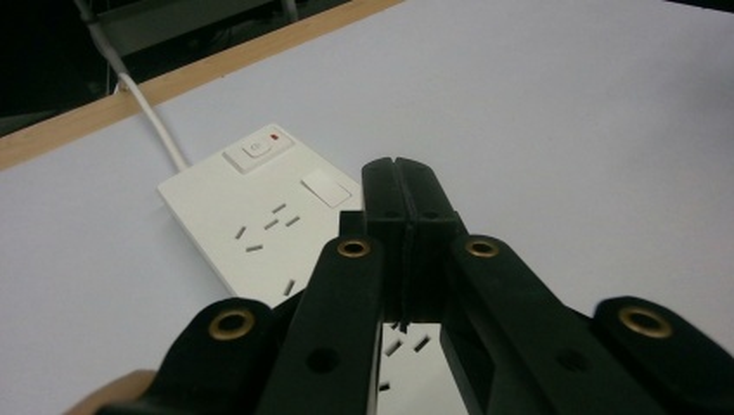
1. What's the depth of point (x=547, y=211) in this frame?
8.5 in
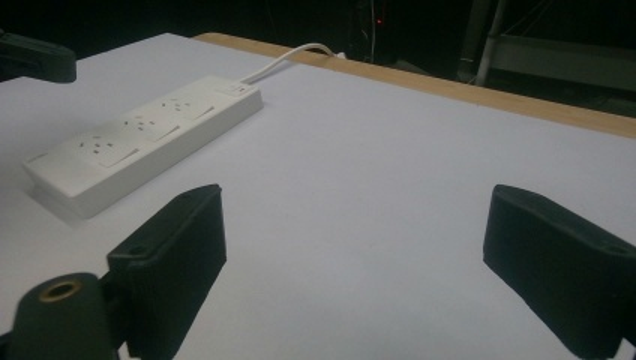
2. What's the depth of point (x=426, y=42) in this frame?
77.0 in
